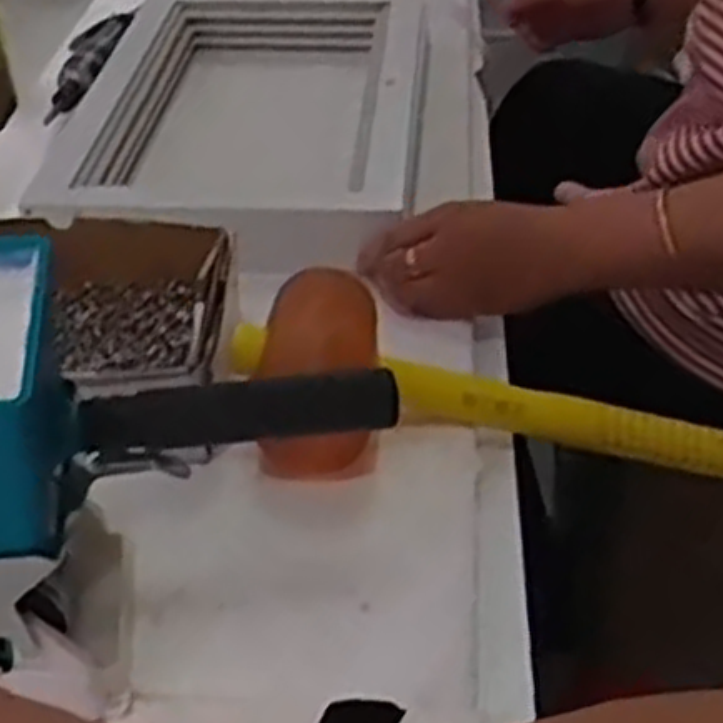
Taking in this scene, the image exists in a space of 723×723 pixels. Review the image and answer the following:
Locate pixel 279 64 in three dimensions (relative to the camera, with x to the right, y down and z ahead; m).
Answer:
(-0.079, -0.285, 1.156)

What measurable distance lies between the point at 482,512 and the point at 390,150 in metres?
0.425

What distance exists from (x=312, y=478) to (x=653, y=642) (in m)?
0.657

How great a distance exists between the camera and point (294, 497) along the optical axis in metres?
0.624

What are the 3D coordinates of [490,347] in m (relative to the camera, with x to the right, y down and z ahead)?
(0.085, -0.009, 0.778)

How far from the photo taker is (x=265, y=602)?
564mm

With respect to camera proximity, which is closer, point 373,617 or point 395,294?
point 373,617

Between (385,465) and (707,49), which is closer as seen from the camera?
(385,465)

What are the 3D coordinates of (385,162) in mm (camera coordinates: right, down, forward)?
(20, -162, 978)

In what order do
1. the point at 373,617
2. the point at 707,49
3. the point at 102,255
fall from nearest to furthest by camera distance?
the point at 373,617
the point at 102,255
the point at 707,49

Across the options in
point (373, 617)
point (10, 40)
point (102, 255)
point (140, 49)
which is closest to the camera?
point (373, 617)

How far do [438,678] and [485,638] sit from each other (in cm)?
3.8

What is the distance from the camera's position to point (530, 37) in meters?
1.300

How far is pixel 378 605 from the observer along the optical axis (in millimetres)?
568

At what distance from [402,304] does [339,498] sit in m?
0.203

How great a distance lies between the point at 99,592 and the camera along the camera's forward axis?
0.557m

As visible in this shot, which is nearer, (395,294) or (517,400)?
(517,400)

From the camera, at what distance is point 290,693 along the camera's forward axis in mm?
531

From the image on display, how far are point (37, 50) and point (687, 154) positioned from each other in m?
0.878

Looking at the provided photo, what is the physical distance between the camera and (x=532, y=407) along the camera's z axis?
682mm

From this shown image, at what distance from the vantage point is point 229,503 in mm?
617

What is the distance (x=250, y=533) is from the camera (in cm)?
60.2

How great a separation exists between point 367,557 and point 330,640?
0.183ft
